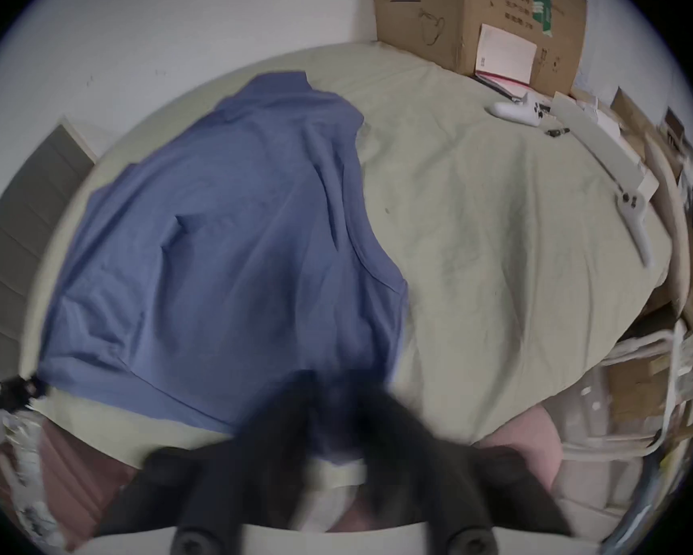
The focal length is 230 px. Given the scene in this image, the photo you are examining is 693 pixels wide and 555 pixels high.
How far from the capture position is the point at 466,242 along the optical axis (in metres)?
0.165

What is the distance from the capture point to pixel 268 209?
189 millimetres

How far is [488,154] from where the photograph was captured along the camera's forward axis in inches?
8.43

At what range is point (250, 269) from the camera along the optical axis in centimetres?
16.6

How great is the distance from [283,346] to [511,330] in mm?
160

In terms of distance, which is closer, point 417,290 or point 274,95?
point 417,290

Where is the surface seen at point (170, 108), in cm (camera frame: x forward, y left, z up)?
(50.7, 62.6, 62.3)

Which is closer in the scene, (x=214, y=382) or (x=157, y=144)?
(x=214, y=382)

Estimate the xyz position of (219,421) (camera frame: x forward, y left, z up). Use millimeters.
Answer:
(121, 87, -101)

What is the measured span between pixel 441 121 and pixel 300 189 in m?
0.221

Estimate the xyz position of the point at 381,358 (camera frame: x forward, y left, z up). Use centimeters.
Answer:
(13.7, -2.2, -5.0)

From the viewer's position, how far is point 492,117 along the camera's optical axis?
25.9cm

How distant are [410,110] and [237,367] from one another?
0.362 m

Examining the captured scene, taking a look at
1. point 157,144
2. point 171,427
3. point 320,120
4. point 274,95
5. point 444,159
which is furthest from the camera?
point 157,144

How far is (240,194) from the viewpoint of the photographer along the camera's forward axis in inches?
8.08

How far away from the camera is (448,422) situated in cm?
11.8

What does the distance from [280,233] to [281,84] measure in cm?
31.4

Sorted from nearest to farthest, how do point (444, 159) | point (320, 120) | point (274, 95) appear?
point (444, 159) < point (320, 120) < point (274, 95)

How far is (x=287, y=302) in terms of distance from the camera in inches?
6.22

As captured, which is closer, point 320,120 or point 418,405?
point 418,405

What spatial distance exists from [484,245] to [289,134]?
0.804 feet

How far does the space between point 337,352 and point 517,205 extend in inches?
8.45

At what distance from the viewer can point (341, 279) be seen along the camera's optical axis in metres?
0.160
